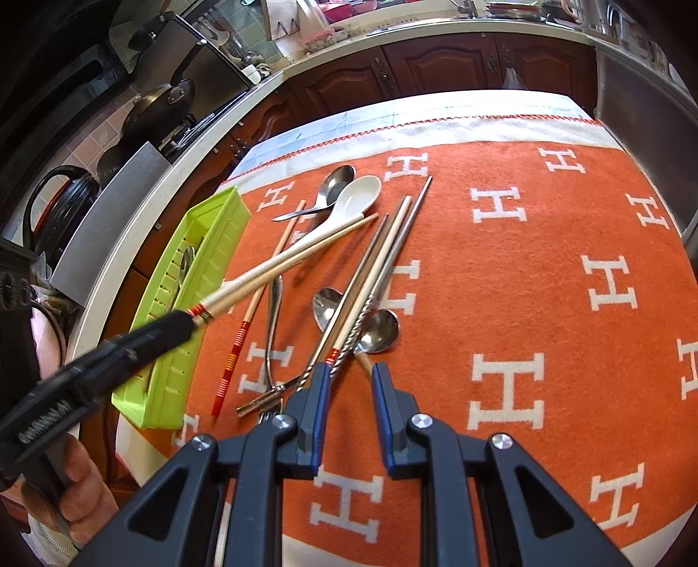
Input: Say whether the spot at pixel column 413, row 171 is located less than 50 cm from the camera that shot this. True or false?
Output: true
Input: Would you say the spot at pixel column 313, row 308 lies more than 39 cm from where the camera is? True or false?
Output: false
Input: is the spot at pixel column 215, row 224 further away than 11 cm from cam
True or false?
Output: true
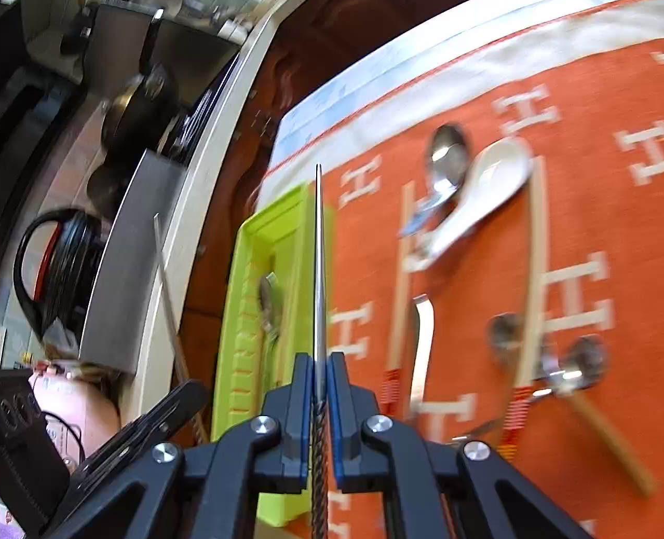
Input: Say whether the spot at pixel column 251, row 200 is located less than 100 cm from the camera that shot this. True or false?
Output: true
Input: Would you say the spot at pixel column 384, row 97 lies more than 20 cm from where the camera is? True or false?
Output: true
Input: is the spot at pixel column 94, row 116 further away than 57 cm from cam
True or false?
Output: true
